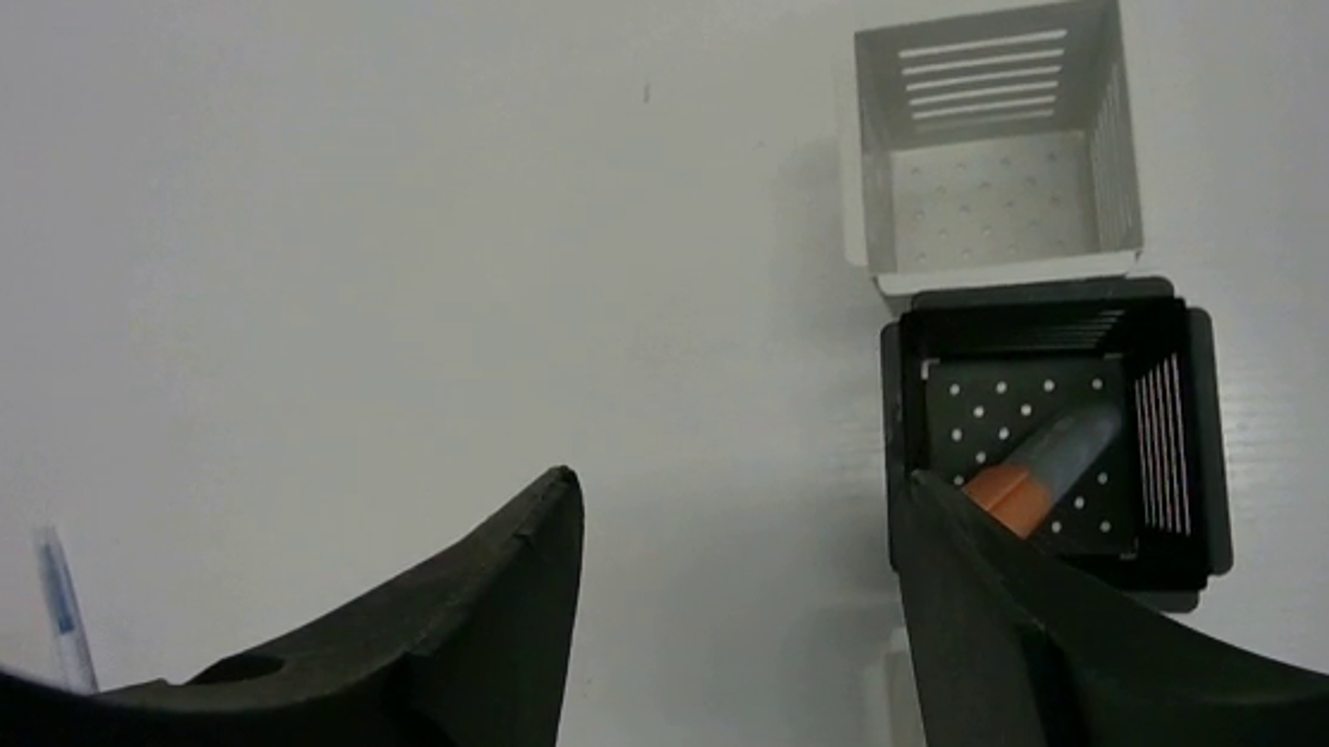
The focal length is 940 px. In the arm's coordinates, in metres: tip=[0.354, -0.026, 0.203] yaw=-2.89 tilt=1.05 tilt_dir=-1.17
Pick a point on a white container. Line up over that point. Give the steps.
White container: at (991, 56)
Going straight down, the gripper lands at: (889, 504)
Gap right in the image ≈ 0.045 m
Gap up in the image ≈ 0.136 m
Image right, in the arm's axes = (cos(yaw), sin(yaw)) = (cos(-2.89), sin(-2.89)) = (-0.969, -0.249)
Image up, in the arm's axes = (-sin(yaw), cos(yaw)) = (0.249, -0.969)
Move = gap right · image right + gap up · image up = 0.045 · (-0.969, -0.249) + 0.136 · (0.249, -0.969) = (-0.010, -0.143) m
Target = tip + move = (0.354, -0.026) + (-0.010, -0.143) = (0.344, -0.169) m
Distance to move = √((-0.010)² + (-0.143)²) = 0.143 m
Lined up before the move (within 0.02 m)? 0.143 ≥ 0.02, so no
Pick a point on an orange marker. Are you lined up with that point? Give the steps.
Orange marker: at (1039, 461)
Going straight down, the gripper lands at: (889, 504)
Gap right in the image ≈ 0.052 m
Gap up in the image ≈ 0.011 m
Image right, in the arm's axes = (cos(yaw), sin(yaw)) = (cos(-2.89), sin(-2.89)) = (-0.969, -0.249)
Image up, in the arm's axes = (-sin(yaw), cos(yaw)) = (0.249, -0.969)
Move = gap right · image right + gap up · image up = 0.052 · (-0.969, -0.249) + 0.011 · (0.249, -0.969) = (-0.048, -0.024) m
Target = tip + move = (0.354, -0.026) + (-0.048, -0.024) = (0.306, -0.050) m
Distance to move = √((-0.048)² + (-0.024)²) = 0.054 m
Lined up (within 0.02 m)? 0.054 ≥ 0.02, so no
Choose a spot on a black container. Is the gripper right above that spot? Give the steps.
Black container: at (1170, 414)
Going straight down, the gripper lands at: (889, 504)
Gap right in the image ≈ 0.088 m
Gap up in the image ≈ 0.023 m
Image right, in the arm's axes = (cos(yaw), sin(yaw)) = (cos(-2.89), sin(-2.89)) = (-0.969, -0.249)
Image up, in the arm's axes = (-sin(yaw), cos(yaw)) = (0.249, -0.969)
Move = gap right · image right + gap up · image up = 0.088 · (-0.969, -0.249) + 0.023 · (0.249, -0.969) = (-0.080, -0.044) m
Target = tip + move = (0.354, -0.026) + (-0.080, -0.044) = (0.274, -0.070) m
Distance to move = √((-0.080)² + (-0.044)²) = 0.091 m
Lined up (within 0.02 m)? 0.091 ≥ 0.02, so no
